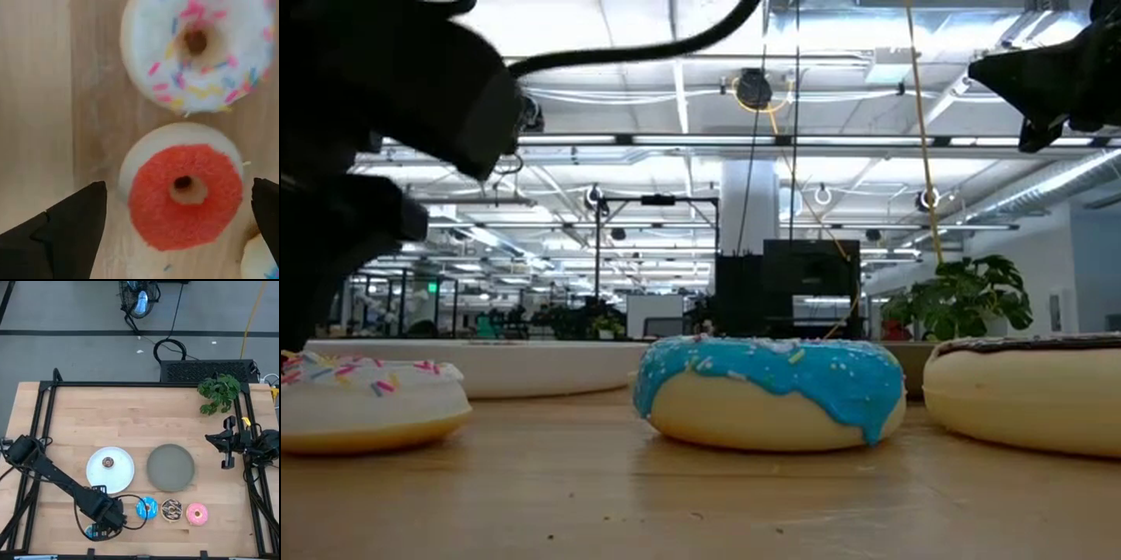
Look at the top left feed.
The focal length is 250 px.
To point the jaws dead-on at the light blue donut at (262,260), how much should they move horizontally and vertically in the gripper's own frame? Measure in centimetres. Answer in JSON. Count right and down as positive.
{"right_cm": 4, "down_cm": 4}
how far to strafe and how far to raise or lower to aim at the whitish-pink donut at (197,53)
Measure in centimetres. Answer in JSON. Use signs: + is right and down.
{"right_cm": 0, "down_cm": -5}
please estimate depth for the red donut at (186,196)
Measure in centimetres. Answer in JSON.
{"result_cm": 10}
